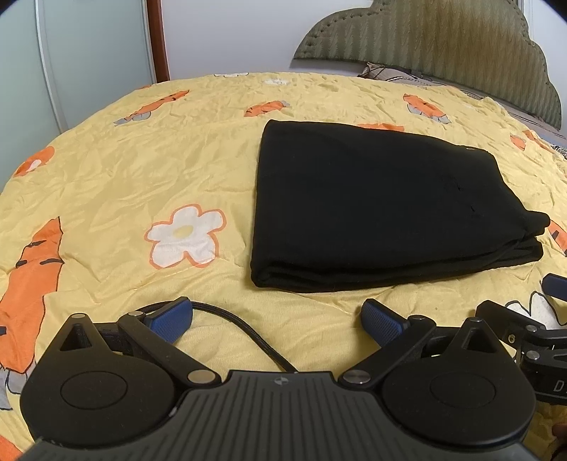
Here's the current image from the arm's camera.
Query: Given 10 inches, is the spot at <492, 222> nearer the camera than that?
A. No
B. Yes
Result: B.
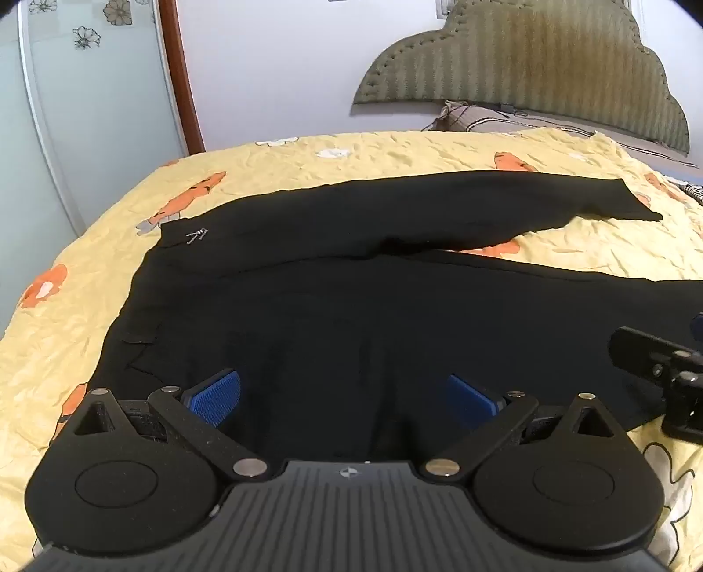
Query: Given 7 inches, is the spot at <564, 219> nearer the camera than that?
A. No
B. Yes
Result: A.
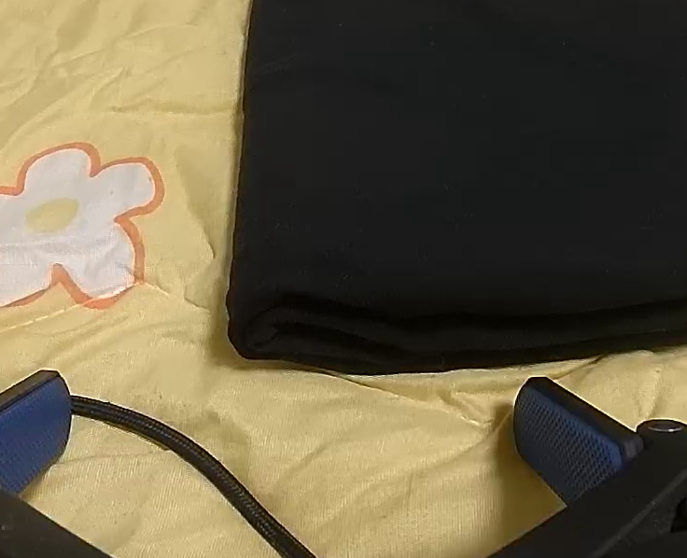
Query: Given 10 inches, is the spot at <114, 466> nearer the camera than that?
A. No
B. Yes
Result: B.
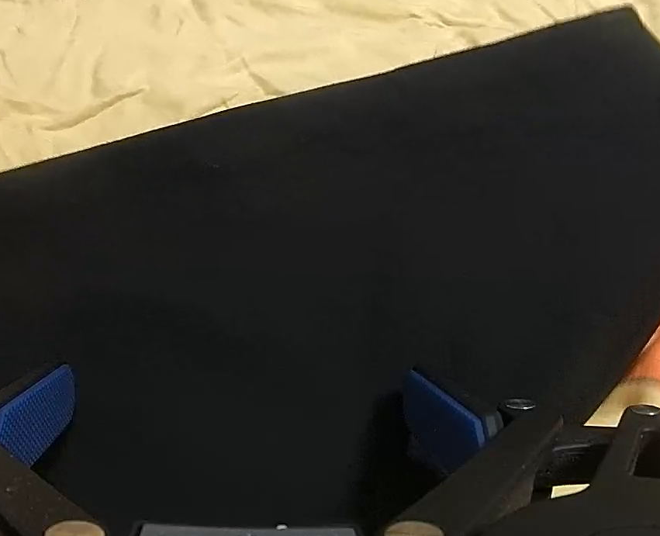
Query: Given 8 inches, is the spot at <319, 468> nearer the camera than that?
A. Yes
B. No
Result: A.
